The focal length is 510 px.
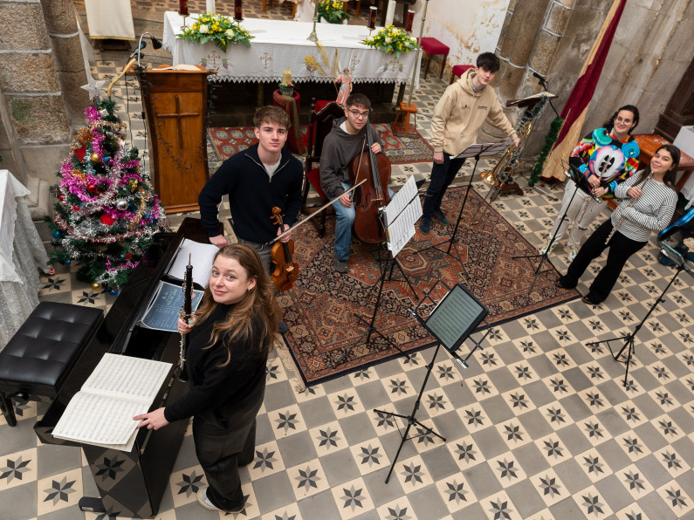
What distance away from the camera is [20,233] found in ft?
12.2

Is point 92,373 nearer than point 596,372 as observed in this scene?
Yes

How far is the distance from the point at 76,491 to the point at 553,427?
325cm

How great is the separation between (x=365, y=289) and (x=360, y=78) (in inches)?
132

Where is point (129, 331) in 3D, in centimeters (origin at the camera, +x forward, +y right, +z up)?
(291, -123, -41)

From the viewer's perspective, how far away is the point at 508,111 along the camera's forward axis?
6.91m

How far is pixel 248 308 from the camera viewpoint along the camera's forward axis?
216 centimetres

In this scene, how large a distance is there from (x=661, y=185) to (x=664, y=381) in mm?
1699

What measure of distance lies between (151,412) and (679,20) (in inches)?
269

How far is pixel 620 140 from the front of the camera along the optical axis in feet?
15.2

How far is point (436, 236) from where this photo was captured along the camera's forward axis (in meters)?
5.44

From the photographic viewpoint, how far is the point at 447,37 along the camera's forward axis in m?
9.18

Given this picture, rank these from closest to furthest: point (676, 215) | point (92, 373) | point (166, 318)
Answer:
point (92, 373), point (166, 318), point (676, 215)

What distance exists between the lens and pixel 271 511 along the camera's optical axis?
10.0 feet

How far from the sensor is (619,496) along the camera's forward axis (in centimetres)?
345

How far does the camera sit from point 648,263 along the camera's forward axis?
565cm

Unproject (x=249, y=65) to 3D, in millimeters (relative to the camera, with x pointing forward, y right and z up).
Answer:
(6024, -1152, 2305)

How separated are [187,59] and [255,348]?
4.65m

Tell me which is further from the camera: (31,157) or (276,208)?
(31,157)

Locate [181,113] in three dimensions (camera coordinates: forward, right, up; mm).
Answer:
(4509, -1458, 1288)

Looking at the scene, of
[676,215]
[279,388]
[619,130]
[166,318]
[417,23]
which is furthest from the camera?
[417,23]

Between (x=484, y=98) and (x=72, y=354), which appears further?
(x=484, y=98)

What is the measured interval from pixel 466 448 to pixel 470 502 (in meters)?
0.39
